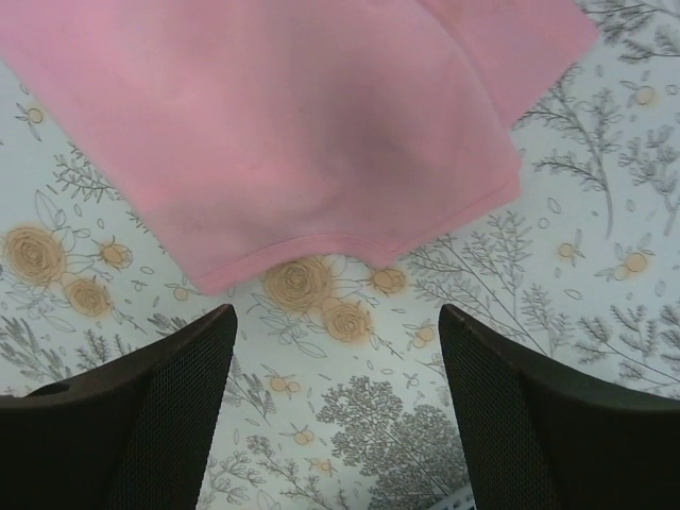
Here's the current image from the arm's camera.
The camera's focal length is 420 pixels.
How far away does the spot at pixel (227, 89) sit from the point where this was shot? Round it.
approximately 0.23 m
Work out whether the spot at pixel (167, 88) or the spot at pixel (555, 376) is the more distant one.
the spot at pixel (167, 88)
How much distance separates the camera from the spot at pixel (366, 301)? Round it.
approximately 0.26 m
